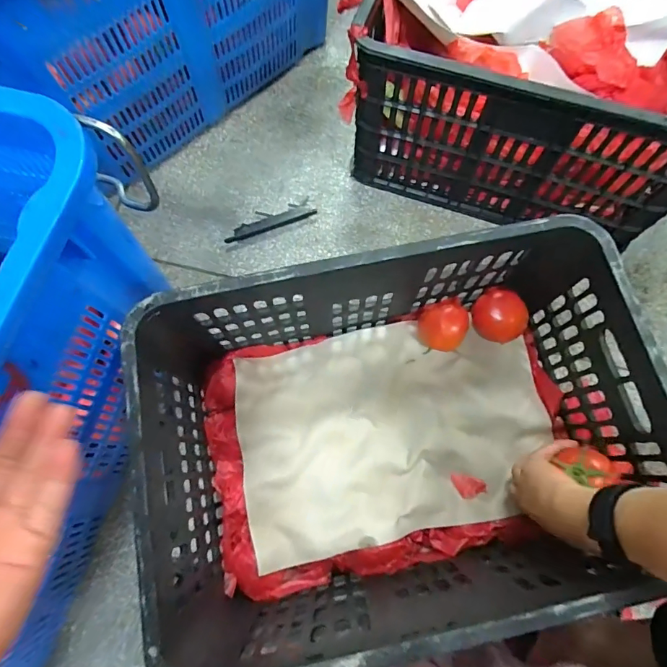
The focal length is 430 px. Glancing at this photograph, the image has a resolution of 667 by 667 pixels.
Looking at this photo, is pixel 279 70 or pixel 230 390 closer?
pixel 230 390

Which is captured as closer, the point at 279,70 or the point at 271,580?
the point at 271,580

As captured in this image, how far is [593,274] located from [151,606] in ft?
1.680

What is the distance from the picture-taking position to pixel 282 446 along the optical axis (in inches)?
22.20

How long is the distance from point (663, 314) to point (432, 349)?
0.405 meters

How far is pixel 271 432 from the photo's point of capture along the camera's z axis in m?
0.568

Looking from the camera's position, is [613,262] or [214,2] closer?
[613,262]

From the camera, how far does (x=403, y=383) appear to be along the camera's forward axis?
583 mm

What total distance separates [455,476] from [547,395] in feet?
0.545

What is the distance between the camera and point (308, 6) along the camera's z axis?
0.765 m

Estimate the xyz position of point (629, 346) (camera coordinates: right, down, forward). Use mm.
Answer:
(290, 12, 419)

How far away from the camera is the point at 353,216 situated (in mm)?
741

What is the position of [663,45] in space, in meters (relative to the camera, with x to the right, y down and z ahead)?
(0.423, -0.369, 0.549)

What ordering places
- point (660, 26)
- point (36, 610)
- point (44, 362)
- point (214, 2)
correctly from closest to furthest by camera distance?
1. point (44, 362)
2. point (36, 610)
3. point (660, 26)
4. point (214, 2)

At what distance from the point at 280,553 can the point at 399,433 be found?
0.209 meters

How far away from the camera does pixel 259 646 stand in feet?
1.265

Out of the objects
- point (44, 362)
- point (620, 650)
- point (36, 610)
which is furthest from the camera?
point (36, 610)

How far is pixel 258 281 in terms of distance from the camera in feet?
1.377

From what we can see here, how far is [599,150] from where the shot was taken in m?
0.550

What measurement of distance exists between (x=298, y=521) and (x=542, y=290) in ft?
1.375

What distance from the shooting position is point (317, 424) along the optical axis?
1.885ft

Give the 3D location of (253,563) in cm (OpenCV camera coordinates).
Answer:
(-9.7, 27.6, 51.4)

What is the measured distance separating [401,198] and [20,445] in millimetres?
663
